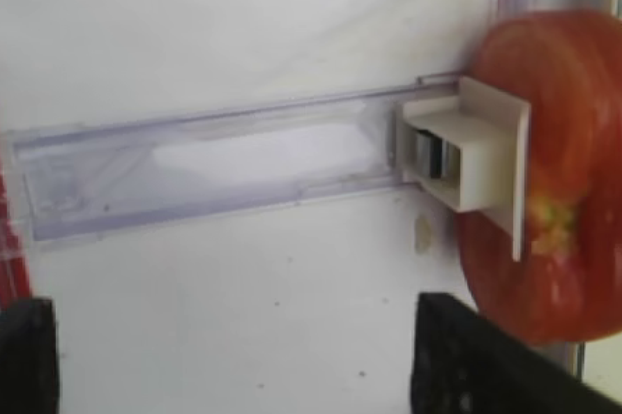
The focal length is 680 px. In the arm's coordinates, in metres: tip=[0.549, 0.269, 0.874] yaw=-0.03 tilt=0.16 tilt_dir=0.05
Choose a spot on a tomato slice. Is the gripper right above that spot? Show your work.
Tomato slice: at (585, 278)
Where the gripper would land: (181, 162)
Gap right in the picture ≈ 0.098 m
Gap up in the picture ≈ -0.017 m
Picture right, in the arm's axes = (cos(yaw), sin(yaw)) = (cos(-0.03), sin(-0.03)) = (1.000, -0.030)
Picture up, in the arm's axes = (-sin(yaw), cos(yaw)) = (0.030, 1.000)
Move = gap right · picture right + gap up · picture up = 0.098 · (1.000, -0.030) + (-0.017) · (0.030, 1.000) = (0.097, -0.020) m
New position = tip + move = (0.549, 0.269) + (0.097, -0.020) = (0.646, 0.249) m
Length of the move = √(0.097² + (-0.020)²) = 0.099 m
Lined up (within 0.02 m)? 0.099 ≥ 0.02, so no
